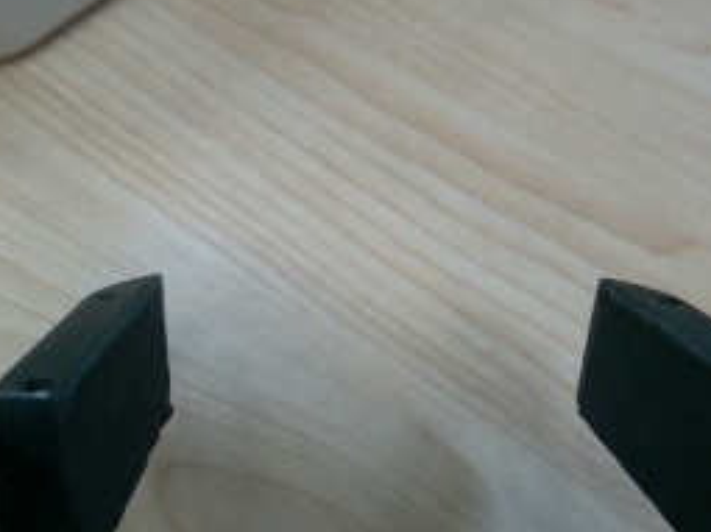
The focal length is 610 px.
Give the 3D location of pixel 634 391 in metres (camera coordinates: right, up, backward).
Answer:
(0.039, -0.018, -0.087)

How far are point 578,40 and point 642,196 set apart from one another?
6.8 centimetres

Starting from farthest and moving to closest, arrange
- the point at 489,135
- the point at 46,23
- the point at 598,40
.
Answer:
the point at 598,40 > the point at 489,135 > the point at 46,23

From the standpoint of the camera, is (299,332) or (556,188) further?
(556,188)

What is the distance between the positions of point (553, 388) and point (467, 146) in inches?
2.80

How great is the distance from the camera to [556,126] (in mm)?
184

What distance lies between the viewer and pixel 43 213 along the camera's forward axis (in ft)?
0.419

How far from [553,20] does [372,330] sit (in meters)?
0.144

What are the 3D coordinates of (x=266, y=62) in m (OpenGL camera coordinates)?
(-0.025, 0.057, -0.171)

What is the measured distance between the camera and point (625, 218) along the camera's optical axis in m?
0.169

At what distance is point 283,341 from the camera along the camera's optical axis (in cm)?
12.5

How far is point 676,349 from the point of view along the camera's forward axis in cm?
7.9

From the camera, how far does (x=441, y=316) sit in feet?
0.452

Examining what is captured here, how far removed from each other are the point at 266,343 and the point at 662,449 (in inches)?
2.87

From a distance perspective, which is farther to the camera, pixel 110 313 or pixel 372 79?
pixel 372 79

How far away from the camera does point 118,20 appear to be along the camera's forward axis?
16.7cm

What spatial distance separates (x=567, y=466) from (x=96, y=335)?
0.097 m

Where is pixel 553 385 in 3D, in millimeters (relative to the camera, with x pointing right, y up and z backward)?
(43, -26, -135)

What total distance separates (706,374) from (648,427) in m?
0.014

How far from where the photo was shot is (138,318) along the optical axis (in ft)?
0.265

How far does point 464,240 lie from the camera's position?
5.95 inches

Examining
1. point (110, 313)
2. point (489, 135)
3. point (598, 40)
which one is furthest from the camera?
point (598, 40)

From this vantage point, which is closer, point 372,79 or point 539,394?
point 539,394
